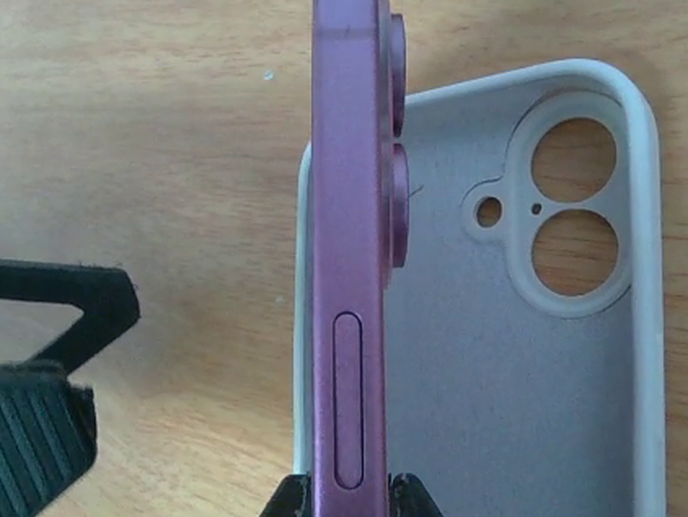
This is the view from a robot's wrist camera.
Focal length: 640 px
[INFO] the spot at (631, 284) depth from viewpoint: 4in
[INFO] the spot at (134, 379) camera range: 8in
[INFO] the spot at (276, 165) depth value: 7in
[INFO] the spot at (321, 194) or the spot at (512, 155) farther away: the spot at (512, 155)
